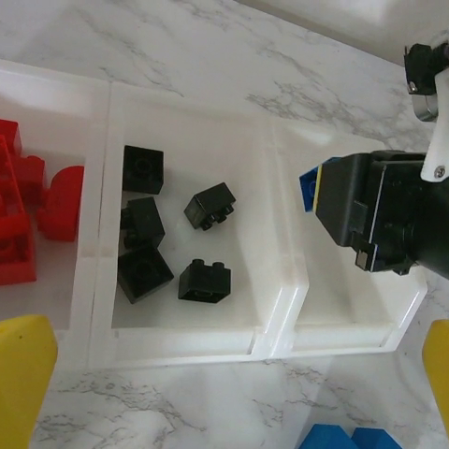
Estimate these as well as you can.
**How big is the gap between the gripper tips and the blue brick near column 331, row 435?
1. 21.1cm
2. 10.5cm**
1

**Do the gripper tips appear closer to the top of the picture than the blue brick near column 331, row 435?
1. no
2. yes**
2

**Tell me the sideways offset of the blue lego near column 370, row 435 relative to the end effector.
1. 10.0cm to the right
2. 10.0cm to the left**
1

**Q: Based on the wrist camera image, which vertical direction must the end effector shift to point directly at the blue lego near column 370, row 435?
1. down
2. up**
1

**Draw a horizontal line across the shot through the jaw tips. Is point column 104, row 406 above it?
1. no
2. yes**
1

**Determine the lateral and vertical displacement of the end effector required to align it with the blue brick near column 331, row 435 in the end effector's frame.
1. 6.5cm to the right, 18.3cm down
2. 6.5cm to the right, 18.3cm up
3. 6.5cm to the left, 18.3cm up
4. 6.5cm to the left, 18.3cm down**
1

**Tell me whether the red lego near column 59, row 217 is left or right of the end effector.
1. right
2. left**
2

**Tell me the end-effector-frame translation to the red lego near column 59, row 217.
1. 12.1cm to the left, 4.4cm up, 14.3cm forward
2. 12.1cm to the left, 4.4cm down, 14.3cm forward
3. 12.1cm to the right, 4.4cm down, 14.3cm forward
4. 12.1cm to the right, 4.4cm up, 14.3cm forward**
2

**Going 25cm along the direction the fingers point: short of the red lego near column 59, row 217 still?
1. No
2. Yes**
1

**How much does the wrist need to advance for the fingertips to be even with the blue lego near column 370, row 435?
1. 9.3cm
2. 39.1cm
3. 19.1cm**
1

